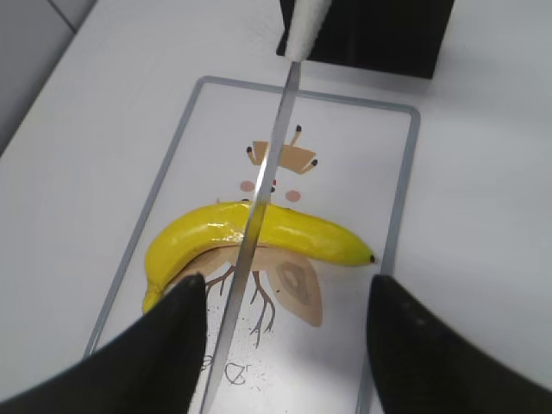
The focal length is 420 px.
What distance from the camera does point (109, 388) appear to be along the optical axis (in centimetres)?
6.7

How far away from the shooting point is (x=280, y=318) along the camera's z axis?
0.335 meters

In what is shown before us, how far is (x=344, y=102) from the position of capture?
40.3cm

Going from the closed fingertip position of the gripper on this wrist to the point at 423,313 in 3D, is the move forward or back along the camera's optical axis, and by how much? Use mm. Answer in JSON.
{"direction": "back", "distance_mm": 25}

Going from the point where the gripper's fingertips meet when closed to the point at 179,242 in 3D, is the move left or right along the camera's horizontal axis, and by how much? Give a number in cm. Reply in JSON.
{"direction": "left", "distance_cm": 8.1}

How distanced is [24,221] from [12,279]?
2.18 inches

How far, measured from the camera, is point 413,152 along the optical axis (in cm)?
37.4

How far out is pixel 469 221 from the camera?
0.345 m

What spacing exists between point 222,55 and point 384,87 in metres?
0.172

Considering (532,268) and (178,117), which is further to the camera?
(178,117)

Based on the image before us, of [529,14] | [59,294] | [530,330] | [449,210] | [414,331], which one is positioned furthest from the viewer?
[529,14]

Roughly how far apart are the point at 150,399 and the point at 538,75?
425 millimetres

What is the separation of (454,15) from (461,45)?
0.118ft

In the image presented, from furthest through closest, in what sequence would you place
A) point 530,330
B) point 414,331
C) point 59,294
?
point 59,294, point 530,330, point 414,331

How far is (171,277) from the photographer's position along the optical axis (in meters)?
0.348

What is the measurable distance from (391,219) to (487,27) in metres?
0.218

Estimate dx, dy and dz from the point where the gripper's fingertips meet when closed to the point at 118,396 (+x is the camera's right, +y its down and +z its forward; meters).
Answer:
(-0.026, -0.002, -0.056)

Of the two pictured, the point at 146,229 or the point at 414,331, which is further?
the point at 146,229

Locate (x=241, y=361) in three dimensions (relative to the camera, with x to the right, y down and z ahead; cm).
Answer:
(-2.9, 12.9, 32.7)

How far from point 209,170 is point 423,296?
0.215 m

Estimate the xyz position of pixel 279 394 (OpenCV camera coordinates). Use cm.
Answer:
(0.0, 14.8, 31.5)

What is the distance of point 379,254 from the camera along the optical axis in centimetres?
34.3

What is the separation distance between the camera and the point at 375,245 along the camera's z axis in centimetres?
34.7

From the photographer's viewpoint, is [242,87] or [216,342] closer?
[216,342]

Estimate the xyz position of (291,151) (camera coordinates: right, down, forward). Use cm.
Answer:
(1.2, -4.0, 39.1)

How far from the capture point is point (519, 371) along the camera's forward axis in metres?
0.302

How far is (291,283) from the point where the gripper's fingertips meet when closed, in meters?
0.228
